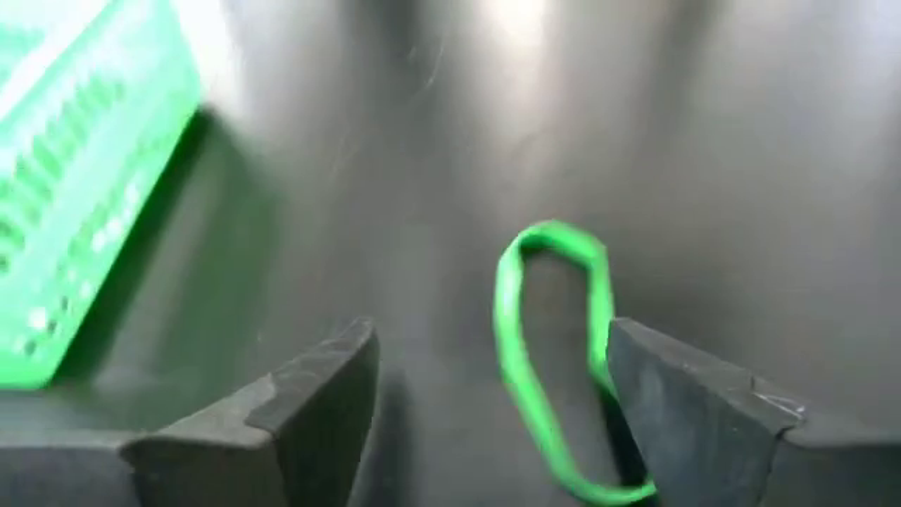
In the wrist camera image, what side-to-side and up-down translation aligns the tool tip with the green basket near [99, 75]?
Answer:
About 4.3 in left and 2.4 in up.
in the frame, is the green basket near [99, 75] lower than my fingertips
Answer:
No.
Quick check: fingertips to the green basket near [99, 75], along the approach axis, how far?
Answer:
Roughly 1.6 in.
